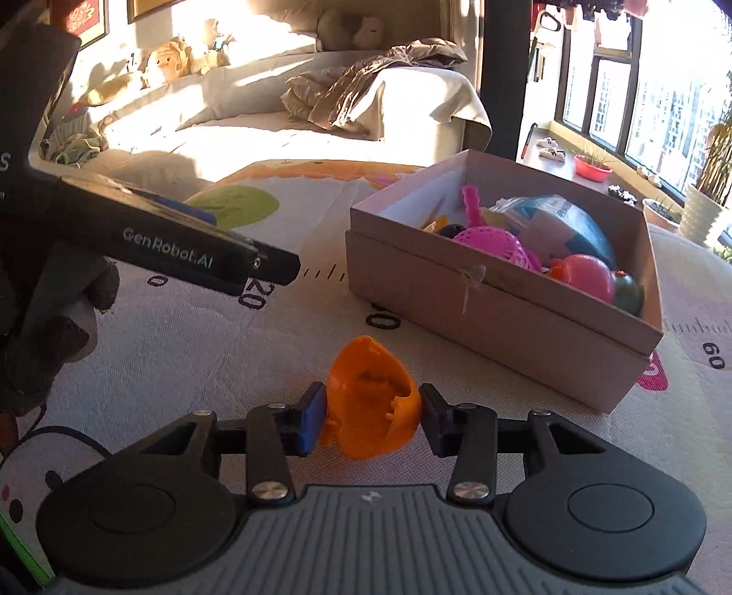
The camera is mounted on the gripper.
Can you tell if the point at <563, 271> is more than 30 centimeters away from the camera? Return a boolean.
False
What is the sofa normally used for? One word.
Sitting
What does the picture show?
A black gripper is around an orange object on a printed mat, with an open box of colourful items behind it.
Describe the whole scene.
A black gripper is at an orange object on a pale mat printed with numbers and coloured shapes, near an open box holding colourful items. A dark arm marked GenRobot.AI reaches in from the left. Behind are a sunlit sofa with stuffed toys, and a window with potted plants.
